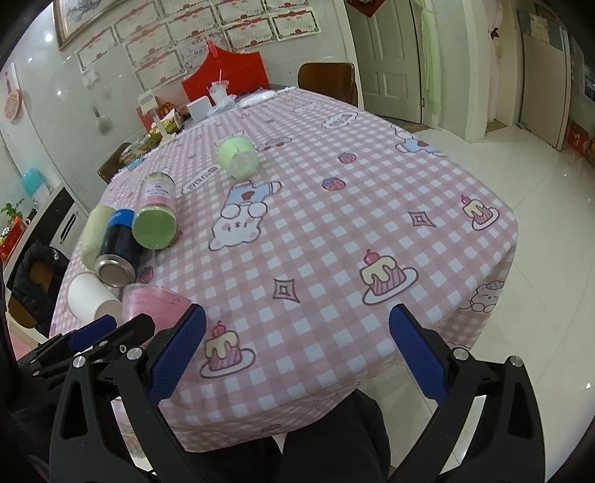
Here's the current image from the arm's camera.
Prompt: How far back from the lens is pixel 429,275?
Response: Approx. 0.17m.

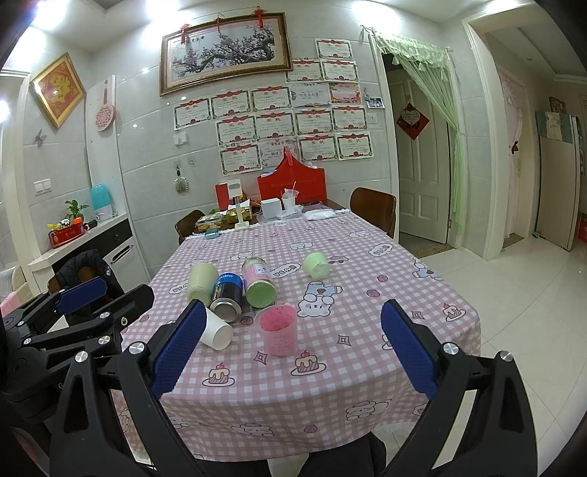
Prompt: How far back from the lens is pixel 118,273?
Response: Approx. 1.20m.

